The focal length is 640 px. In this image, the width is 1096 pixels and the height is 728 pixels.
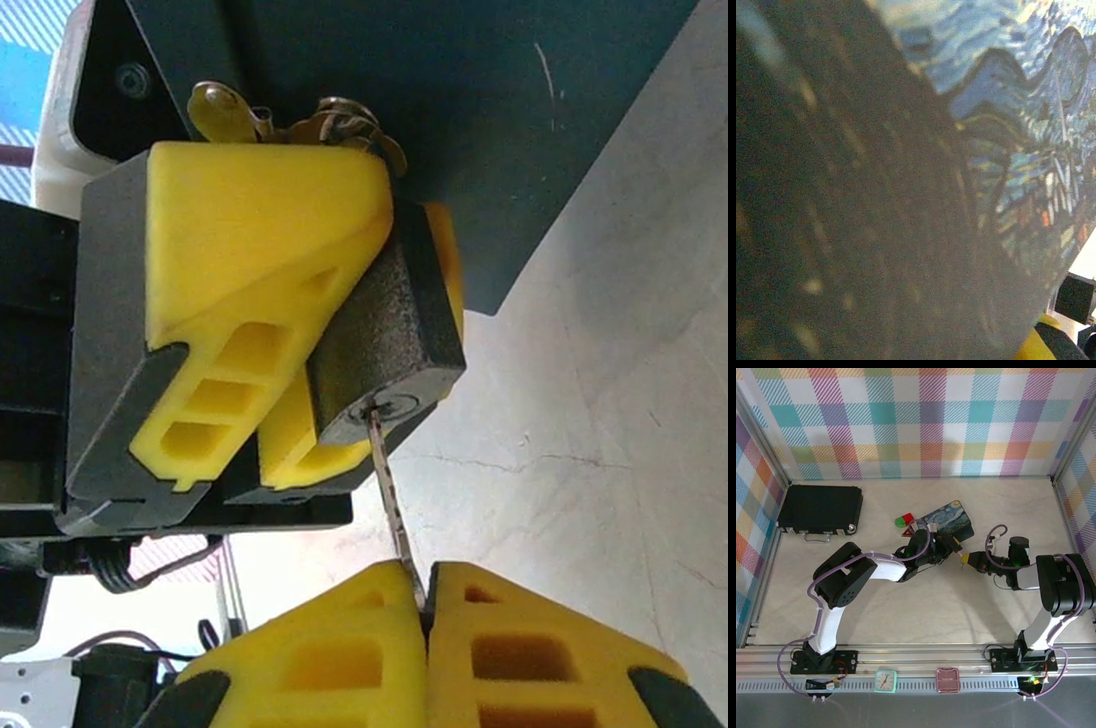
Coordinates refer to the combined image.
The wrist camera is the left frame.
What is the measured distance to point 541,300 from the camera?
0.659 feet

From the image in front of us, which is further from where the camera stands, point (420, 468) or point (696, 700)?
point (420, 468)

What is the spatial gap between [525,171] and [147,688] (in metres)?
0.54

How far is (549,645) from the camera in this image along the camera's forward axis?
0.227ft

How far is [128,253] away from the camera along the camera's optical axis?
10.1 centimetres

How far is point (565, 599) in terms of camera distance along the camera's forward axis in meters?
0.17

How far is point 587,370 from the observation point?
17.3 cm

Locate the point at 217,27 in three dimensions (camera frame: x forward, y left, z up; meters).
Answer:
(0.092, 0.021, 0.048)

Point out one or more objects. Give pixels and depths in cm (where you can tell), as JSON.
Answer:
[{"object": "shackle", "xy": [346, 124], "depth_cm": 10.5}, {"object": "padlock", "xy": [390, 362], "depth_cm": 8.9}, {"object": "key", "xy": [389, 494]}]

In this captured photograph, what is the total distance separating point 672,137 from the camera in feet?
0.51

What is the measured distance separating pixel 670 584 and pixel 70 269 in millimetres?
147

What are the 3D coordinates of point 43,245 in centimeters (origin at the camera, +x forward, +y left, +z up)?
(13.8, 6.7, 2.5)

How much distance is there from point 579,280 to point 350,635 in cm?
14.0

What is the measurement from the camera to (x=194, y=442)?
11.2 centimetres

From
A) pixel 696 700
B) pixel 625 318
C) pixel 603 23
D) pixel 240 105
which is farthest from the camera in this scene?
pixel 625 318

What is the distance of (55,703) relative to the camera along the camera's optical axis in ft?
1.55

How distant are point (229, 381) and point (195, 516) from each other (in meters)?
0.05

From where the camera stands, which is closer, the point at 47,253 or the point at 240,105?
the point at 240,105
